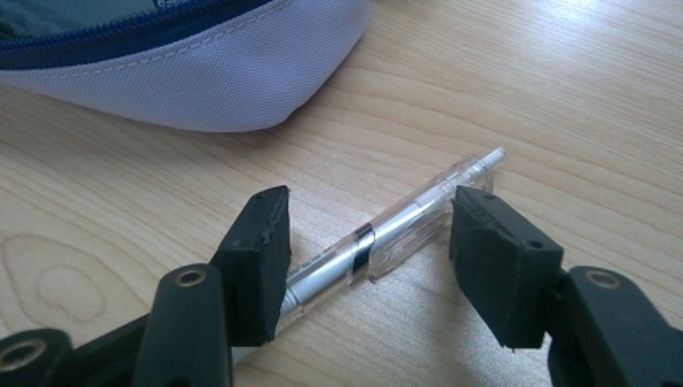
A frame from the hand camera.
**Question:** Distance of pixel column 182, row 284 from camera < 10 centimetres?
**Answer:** yes

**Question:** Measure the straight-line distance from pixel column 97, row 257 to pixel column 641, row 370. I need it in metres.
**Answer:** About 0.132 metres apart.

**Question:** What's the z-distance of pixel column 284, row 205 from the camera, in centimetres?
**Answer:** Somewhere near 8.6 centimetres.

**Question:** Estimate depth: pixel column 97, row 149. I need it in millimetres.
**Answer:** Looks like 129 millimetres.

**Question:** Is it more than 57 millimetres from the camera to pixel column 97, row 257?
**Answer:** yes

